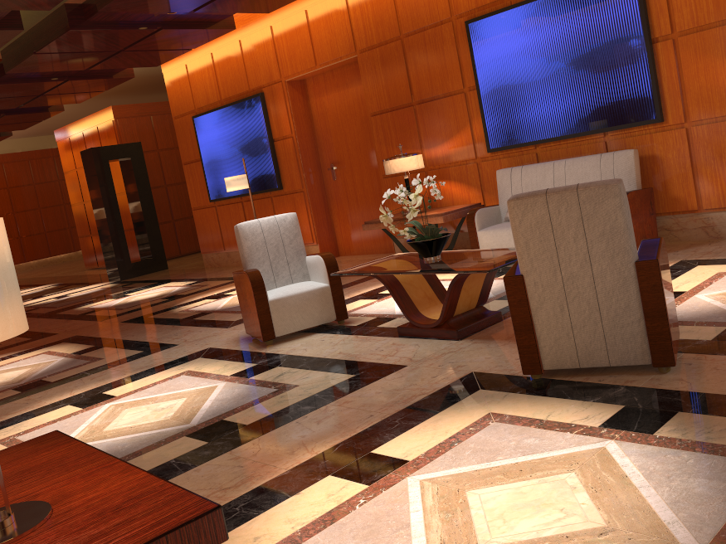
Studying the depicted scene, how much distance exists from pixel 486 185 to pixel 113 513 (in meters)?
6.91

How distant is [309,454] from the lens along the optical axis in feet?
11.1

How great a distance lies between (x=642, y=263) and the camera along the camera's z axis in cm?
334

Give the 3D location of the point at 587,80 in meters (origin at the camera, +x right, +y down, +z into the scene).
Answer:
(2.18, -1.86, 6.98)

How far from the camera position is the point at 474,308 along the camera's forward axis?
5.16 metres

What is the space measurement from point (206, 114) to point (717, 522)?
35.4ft

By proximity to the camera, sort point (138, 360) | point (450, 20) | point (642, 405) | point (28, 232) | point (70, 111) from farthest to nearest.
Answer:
point (28, 232) → point (70, 111) → point (450, 20) → point (138, 360) → point (642, 405)

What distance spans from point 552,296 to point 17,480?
2.42m

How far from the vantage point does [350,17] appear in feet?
30.0

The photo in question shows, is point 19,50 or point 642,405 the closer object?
point 642,405

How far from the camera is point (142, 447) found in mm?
3960

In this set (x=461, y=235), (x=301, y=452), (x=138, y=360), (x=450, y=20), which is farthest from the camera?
(x=461, y=235)

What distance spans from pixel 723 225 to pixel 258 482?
512cm

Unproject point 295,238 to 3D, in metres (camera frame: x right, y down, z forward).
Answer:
(-0.57, -0.29, 6.29)

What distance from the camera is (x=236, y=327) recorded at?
6.87m

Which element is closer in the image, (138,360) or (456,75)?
(138,360)

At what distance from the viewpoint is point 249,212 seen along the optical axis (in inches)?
461

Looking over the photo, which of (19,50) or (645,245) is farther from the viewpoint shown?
(19,50)

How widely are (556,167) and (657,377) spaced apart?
410 centimetres

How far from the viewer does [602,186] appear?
330 cm

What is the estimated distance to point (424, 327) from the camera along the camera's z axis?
5.09 metres

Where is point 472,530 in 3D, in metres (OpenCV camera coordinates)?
(0.36, 0.84, 2.44)

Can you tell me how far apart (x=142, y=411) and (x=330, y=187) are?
6.49 m
